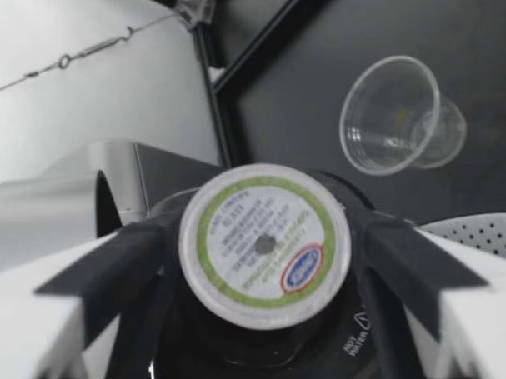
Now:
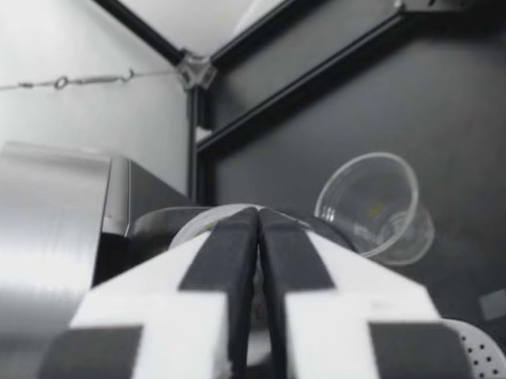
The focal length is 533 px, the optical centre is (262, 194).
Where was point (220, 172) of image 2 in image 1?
[243, 109]
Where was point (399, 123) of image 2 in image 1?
[410, 15]
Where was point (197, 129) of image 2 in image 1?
[210, 69]
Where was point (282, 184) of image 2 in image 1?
[305, 107]
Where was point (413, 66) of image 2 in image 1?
out of view
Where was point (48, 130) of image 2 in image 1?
[66, 113]
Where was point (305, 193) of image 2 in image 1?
[330, 111]
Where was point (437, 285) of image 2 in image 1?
[479, 179]
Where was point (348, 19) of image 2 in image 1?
out of view
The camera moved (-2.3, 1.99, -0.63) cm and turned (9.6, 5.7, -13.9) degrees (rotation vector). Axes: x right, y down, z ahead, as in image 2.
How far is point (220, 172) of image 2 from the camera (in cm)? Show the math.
In image 1: (243, 109)
Lens distortion: small
Corrected for the turn = (243, 109) rotated by (-9.6, -5.7, 13.9) degrees = (201, 189)
Shift in x = 201 - 220 = -19 px
Pixels from centre = 201 - 262 = -61 px
Depth = (focal length × move right - pixels from centre × move ahead) / shift = (533 × (-2.3) - (-61) × (-0.63)) / (-19) = (-1225.9 - 38.43) / (-19) = -1264.33 / (-19) = 66.5 cm
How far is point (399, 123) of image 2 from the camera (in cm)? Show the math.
In image 1: (410, 15)
Lens distortion: small
Corrected for the turn = (410, 15) rotated by (-9.6, -5.7, 13.9) degrees = (376, 144)
Shift in x = 376 - 399 = -23 px
Pixels from centre = 376 - 262 = 114 px
Depth = (focal length × move right - pixels from centre × move ahead) / shift = (533 × (-2.3) - 114 × (-0.63)) / (-23) = (-1225.9 - (-71.82)) / (-23) = -1154.08 / (-23) = 50.2 cm
